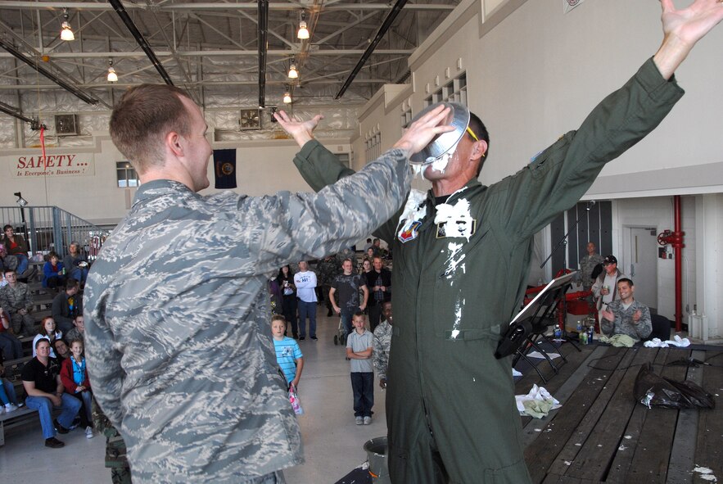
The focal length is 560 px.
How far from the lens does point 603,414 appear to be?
16.6 feet

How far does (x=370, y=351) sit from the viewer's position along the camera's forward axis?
22.5 ft

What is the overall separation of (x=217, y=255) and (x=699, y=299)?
9243 mm

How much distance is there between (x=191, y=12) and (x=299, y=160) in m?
21.6

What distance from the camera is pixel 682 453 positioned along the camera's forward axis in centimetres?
410

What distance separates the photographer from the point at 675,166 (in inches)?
286

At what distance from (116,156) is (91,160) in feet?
3.82

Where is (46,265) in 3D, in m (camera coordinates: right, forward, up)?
(-7.33, 13.10, -0.55)

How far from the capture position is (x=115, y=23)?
936 inches

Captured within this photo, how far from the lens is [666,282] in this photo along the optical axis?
9.84 m

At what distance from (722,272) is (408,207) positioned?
8099 millimetres

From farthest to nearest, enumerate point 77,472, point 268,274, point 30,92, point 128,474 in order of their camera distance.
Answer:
point 30,92
point 77,472
point 128,474
point 268,274

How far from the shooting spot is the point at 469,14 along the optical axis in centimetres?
1252

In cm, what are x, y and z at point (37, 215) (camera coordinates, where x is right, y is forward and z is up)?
(-1541, 2677, 125)

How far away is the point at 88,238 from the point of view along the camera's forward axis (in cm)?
1897

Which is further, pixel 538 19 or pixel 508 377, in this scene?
pixel 538 19

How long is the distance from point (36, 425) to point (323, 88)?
22.9 m

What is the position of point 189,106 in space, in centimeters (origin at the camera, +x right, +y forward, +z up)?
(-47, 155, 37)

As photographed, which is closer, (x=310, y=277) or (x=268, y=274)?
(x=268, y=274)

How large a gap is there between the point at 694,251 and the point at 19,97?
1117 inches

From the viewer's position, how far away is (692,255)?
9070 millimetres

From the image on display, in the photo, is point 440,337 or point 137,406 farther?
point 440,337

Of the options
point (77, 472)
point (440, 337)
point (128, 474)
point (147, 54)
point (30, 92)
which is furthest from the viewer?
point (30, 92)
